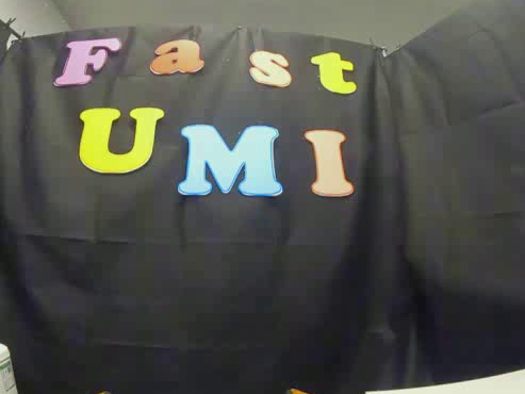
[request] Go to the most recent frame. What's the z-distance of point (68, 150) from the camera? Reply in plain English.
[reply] 109.3 cm or so.
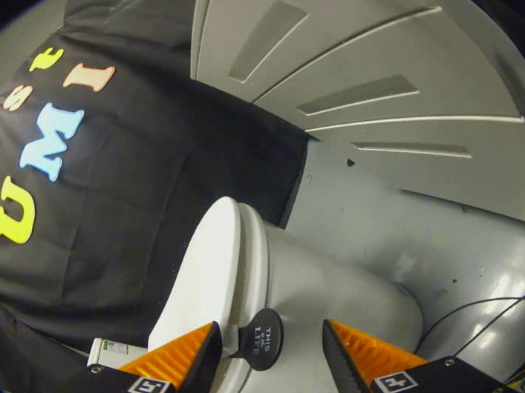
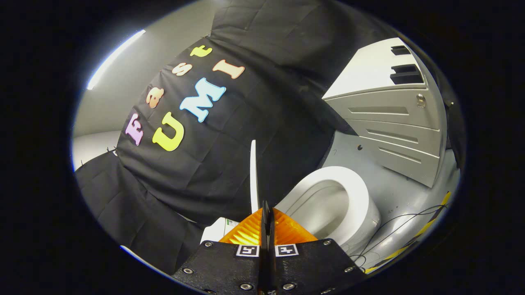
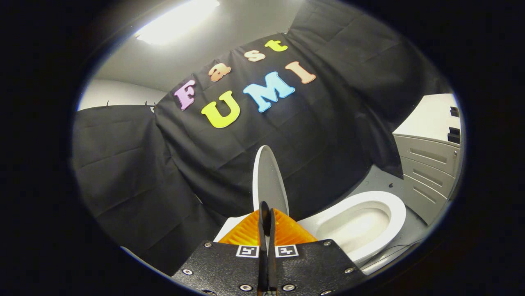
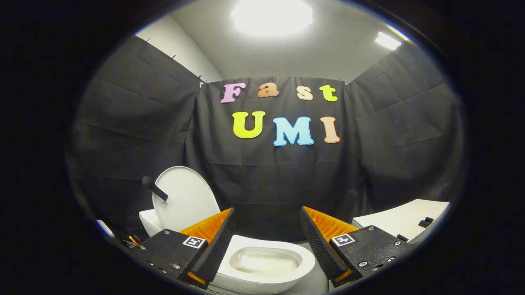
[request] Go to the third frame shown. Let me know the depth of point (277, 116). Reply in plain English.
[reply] The depth is 108.3 cm.
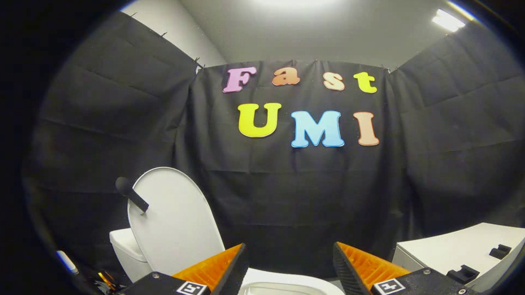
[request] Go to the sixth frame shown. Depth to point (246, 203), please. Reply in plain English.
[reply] Maybe 109.5 cm.
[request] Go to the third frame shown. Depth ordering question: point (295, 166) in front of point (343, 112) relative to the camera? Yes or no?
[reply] No
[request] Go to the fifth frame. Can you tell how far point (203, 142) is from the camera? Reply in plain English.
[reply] About 111.4 cm.
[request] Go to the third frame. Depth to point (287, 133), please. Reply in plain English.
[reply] 110.3 cm.
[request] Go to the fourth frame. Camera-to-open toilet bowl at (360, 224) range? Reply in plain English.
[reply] It's roughly 31.5 cm from the lens.
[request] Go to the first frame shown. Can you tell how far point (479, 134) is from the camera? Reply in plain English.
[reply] That's 103.7 cm.
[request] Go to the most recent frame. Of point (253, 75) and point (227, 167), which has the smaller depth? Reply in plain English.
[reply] That would be point (227, 167).
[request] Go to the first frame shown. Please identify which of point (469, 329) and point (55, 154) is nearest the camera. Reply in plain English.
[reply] Point (469, 329) is closer.
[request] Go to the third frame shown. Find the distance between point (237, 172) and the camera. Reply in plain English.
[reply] Somewhere near 101.9 cm.
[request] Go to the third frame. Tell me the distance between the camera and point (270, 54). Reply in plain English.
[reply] Somewhere near 82.1 cm.
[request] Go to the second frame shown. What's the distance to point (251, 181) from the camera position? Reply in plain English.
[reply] 112.6 cm or so.
